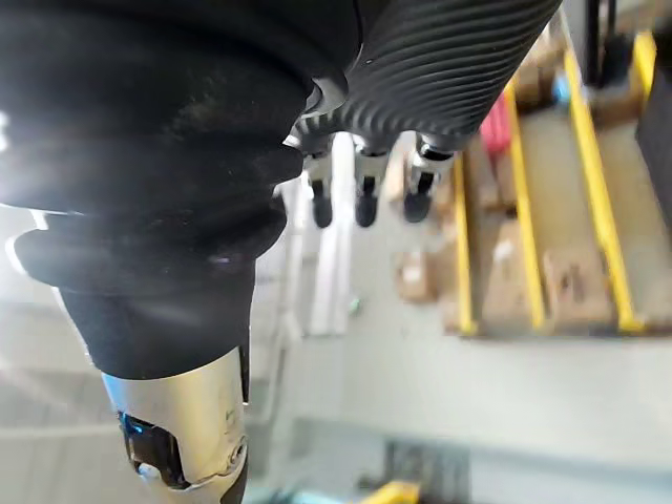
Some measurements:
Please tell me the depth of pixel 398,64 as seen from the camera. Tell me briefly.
Roughly 7.8 cm.
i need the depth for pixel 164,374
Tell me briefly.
Around 7.4 cm.
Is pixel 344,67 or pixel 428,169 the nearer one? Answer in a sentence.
Pixel 344,67 is the nearer one.
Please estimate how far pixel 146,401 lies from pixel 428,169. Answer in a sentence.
That's roughly 14.7 cm.
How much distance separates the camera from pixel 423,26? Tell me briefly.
Close to 6.7 cm.
